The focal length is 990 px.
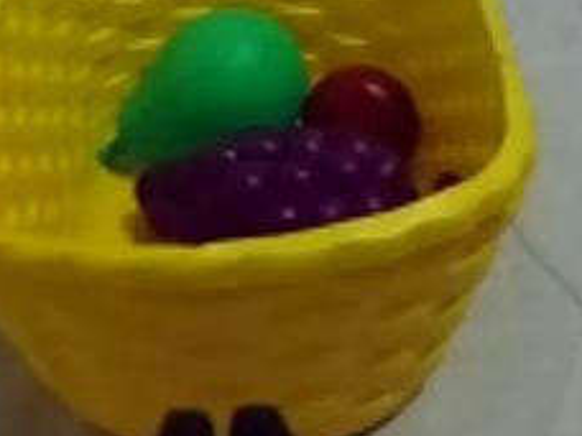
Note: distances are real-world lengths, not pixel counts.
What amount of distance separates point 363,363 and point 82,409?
0.308ft

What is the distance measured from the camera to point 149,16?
0.422m

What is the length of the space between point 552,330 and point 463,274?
3.79 inches

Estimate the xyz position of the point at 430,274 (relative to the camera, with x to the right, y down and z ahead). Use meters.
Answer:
(0.037, 0.015, 0.259)

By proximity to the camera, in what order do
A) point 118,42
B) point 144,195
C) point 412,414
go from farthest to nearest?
point 118,42 > point 144,195 > point 412,414

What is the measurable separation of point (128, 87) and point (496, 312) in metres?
0.185

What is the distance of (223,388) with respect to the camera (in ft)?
0.896

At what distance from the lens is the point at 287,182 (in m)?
0.336

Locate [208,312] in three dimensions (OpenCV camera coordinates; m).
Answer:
(-0.021, 0.024, 0.248)

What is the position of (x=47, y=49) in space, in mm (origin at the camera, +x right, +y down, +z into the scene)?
(-98, -68, 386)

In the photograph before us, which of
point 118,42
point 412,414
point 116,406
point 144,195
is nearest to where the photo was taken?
point 116,406

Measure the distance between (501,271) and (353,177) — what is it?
0.082 m

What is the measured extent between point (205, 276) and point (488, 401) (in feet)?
0.457

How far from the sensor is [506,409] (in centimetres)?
33.0

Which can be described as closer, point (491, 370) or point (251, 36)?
point (491, 370)

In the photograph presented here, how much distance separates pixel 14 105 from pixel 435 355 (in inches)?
7.00

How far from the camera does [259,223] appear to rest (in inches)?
13.02

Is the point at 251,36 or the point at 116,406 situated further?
the point at 251,36

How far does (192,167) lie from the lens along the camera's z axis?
1.174ft

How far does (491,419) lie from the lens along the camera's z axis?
0.327 m

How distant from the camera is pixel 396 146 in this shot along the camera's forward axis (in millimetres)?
384

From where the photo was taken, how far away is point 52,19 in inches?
15.34

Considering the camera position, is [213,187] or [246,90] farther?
[246,90]
